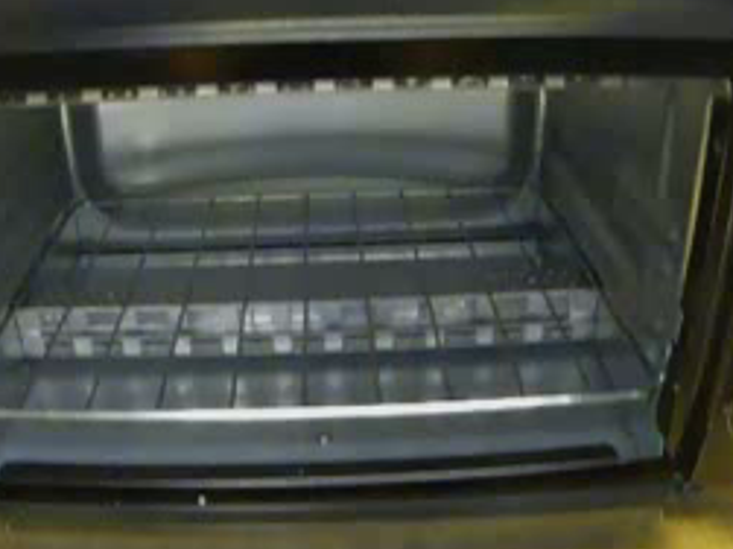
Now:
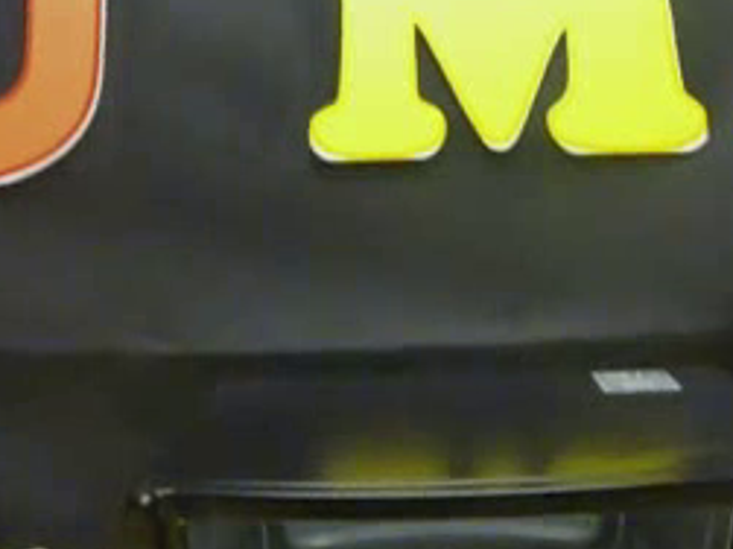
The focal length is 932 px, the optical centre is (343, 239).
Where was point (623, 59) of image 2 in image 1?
out of view
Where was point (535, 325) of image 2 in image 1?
out of view
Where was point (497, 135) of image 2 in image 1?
out of view
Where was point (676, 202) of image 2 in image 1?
out of view
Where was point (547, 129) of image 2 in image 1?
out of view
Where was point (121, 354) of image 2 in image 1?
out of view
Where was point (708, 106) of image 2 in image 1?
out of view
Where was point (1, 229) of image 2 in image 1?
out of view
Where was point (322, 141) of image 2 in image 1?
out of view
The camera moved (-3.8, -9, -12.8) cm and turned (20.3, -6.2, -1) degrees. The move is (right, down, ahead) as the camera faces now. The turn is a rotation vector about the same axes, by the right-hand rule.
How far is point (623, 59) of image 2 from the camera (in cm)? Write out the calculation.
In image 1: out of view, so can't triangulate
Depth ~ 74.4 cm
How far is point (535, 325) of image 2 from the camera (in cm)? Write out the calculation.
In image 1: out of view, so can't triangulate
Depth ~ 74.3 cm
